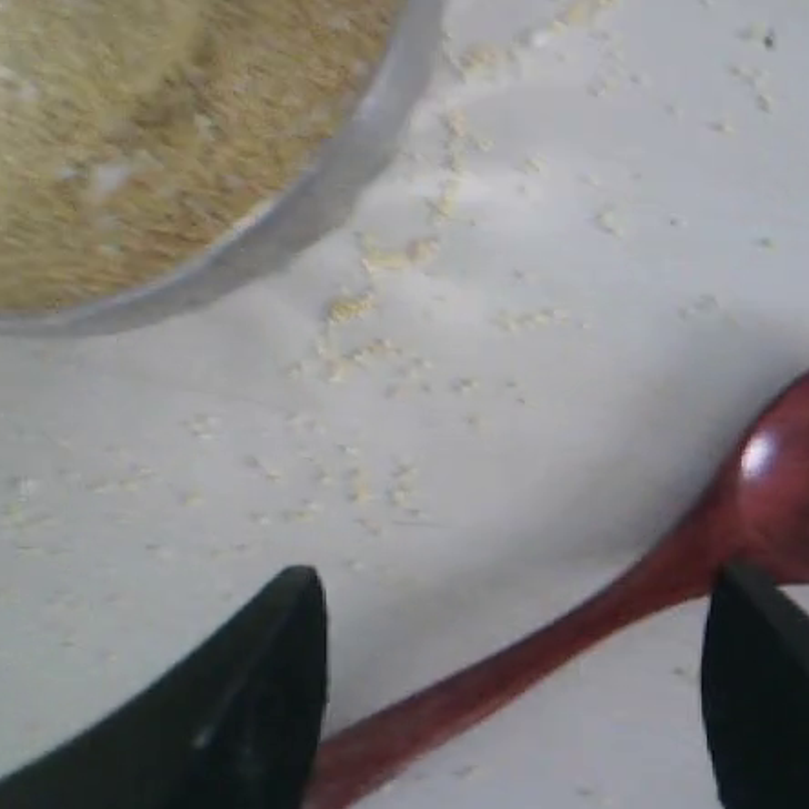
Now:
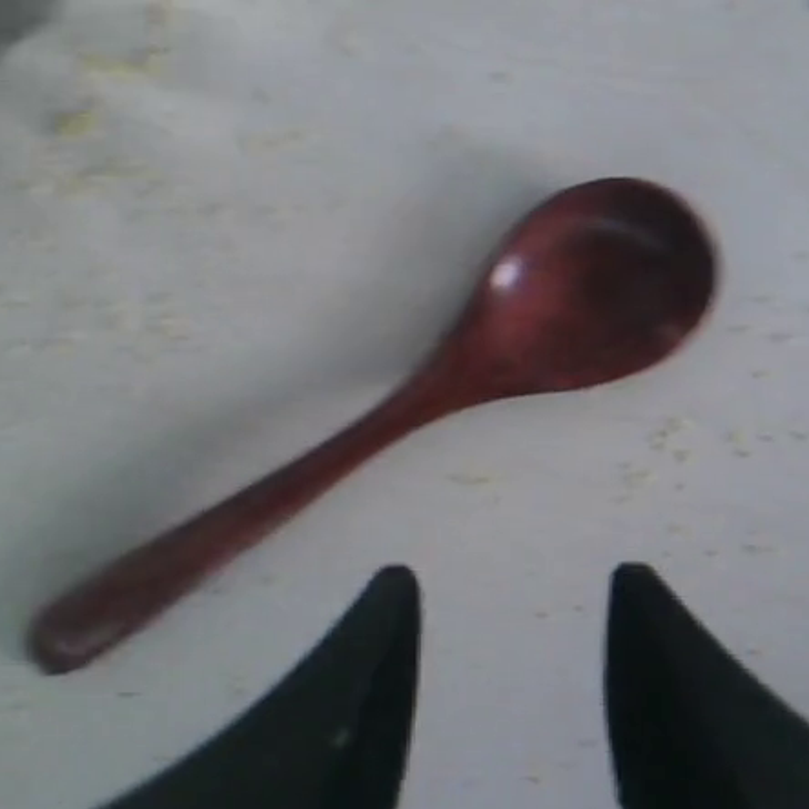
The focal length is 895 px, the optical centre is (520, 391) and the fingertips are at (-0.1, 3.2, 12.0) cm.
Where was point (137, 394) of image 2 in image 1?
[367, 567]
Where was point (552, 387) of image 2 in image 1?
[802, 578]
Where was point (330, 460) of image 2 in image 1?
[548, 645]
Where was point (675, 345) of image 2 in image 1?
out of view
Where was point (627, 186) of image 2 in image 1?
out of view
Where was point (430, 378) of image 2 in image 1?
[665, 561]
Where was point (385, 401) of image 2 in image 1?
[613, 585]
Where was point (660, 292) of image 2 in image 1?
out of view
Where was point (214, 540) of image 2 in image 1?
[417, 726]
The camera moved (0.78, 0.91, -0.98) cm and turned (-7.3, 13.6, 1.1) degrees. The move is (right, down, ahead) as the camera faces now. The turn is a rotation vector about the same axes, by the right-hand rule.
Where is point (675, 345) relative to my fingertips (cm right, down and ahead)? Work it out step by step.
Match in image 1: out of view, so can't triangulate
Depth by eye ≈ 19.7 cm
Right of the camera = (x - centre x) * depth / focal length = (675 - 520) * 19.7 / 895 = 3.4 cm
Down from the camera = (y - centre y) * depth / focal length = (345 - 391) * 19.7 / 895 = -1.0 cm
Offset = (right, down, depth) - fingertips = (3.4, -1.0, 19.7) - (-0.1, 3.2, 12.0) = (3.5, -4.2, 7.7) cm
Is that point where the fingertips would close? no
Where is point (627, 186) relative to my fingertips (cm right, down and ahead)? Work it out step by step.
Match in image 1: out of view, so can't triangulate
Depth by eye ≈ 19.2 cm
Right of the camera = (x - centre x) * depth / focal length = (627 - 520) * 19.2 / 895 = 2.3 cm
Down from the camera = (y - centre y) * depth / focal length = (186 - 391) * 19.2 / 895 = -4.4 cm
Offset = (right, down, depth) - fingertips = (2.3, -4.4, 19.2) - (-0.1, 3.2, 12.0) = (2.4, -7.6, 7.2) cm
Is that point where the fingertips would close? no
